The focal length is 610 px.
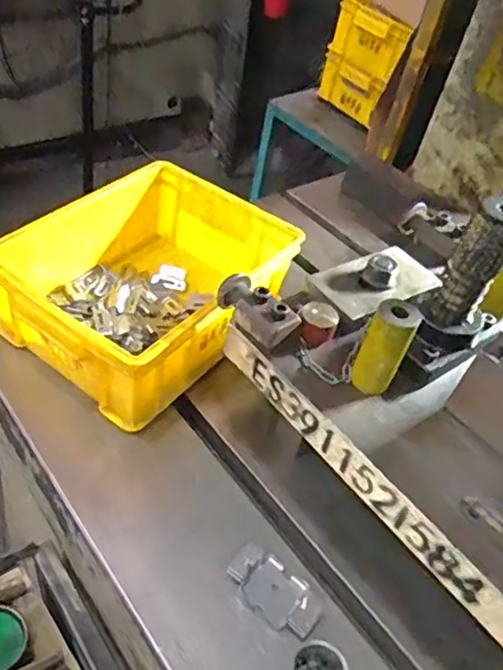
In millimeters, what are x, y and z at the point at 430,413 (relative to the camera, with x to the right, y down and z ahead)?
(179, 80, 641)

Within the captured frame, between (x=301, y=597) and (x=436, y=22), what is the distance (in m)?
1.10

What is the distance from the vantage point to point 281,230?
2.678 ft

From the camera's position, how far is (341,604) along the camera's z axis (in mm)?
597

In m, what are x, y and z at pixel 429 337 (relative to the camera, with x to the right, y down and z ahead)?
(0.185, 0.002, 0.667)

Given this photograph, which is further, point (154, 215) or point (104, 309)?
point (154, 215)

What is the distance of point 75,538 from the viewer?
658 mm

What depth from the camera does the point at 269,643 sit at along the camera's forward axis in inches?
21.91

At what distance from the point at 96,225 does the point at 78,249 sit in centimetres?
4.5

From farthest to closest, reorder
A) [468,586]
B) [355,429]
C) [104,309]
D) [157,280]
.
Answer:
[157,280] → [104,309] → [355,429] → [468,586]

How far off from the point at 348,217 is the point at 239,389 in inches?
19.26

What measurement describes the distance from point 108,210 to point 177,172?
0.13m

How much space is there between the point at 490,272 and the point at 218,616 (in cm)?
41.3

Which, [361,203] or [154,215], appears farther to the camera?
[361,203]

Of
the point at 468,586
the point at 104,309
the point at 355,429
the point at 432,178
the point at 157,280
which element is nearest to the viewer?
the point at 468,586

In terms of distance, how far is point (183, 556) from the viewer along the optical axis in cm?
60.4

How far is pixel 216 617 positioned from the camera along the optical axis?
0.57 meters

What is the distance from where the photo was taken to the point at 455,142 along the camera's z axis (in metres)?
1.06

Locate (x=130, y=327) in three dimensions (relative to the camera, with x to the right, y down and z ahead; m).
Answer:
(-0.154, -0.010, 0.759)

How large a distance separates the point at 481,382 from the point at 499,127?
21.98 inches

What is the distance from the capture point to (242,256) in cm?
89.7

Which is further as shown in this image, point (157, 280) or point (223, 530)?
point (157, 280)

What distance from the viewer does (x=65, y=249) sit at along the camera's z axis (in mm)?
797
